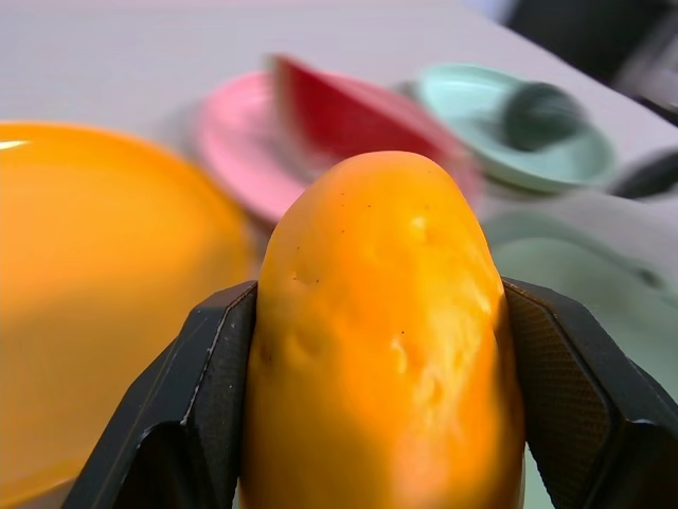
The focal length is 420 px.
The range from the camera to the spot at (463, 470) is 6 cm.
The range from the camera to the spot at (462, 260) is 8 cm.
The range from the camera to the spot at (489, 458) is 7 cm.
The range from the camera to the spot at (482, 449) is 7 cm.
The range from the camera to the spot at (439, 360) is 7 cm.
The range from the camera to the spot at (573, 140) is 39 cm.
